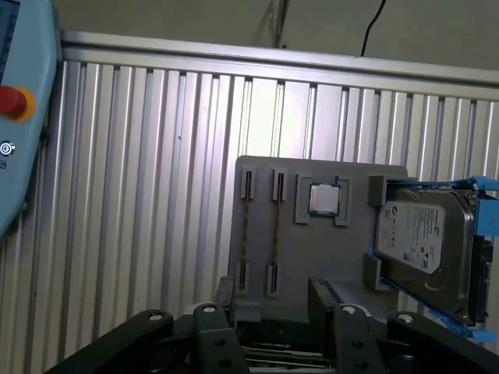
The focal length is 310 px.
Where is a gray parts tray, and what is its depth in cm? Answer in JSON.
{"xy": [324, 245], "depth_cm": 36.7}
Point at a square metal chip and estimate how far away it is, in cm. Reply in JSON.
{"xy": [324, 195], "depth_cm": 35.4}
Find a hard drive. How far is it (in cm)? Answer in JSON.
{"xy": [433, 256], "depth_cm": 25.6}
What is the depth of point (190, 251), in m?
0.372
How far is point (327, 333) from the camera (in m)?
0.107
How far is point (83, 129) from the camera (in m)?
0.367
